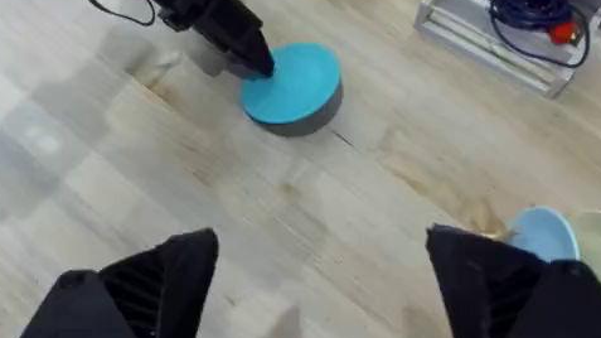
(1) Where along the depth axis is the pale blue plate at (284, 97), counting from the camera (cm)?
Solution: 49.8 cm
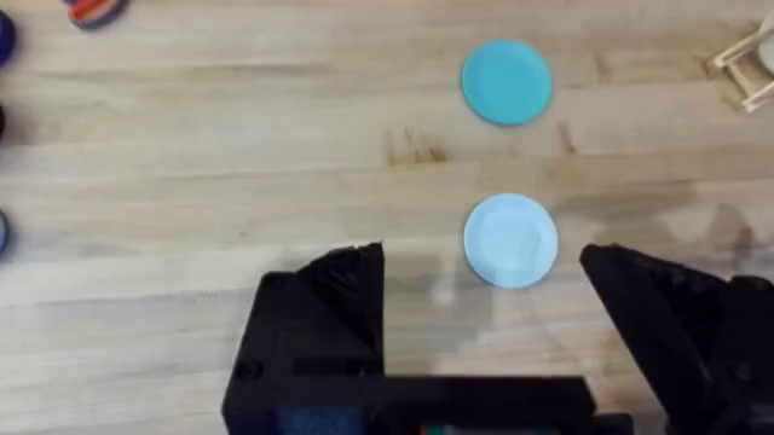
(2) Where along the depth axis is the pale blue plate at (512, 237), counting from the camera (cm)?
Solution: 53.2 cm
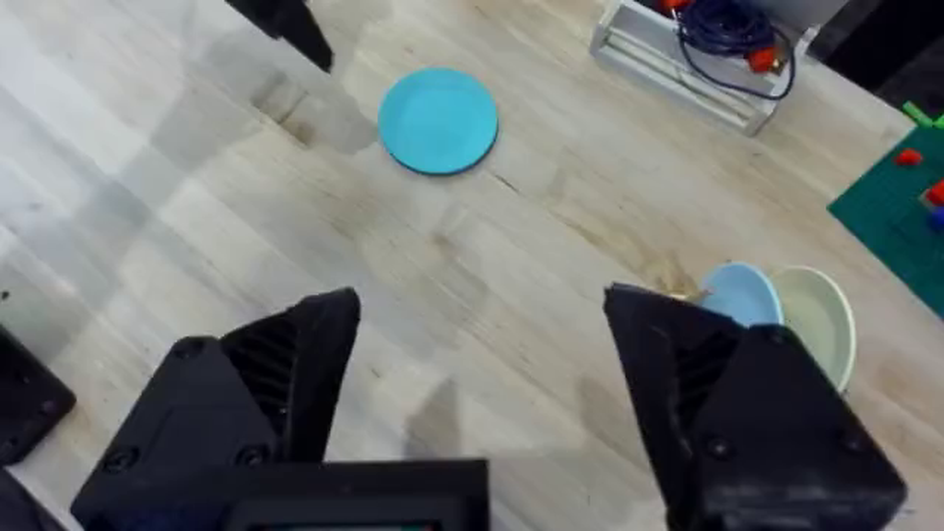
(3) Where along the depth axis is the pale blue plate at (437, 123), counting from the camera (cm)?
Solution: 52.6 cm
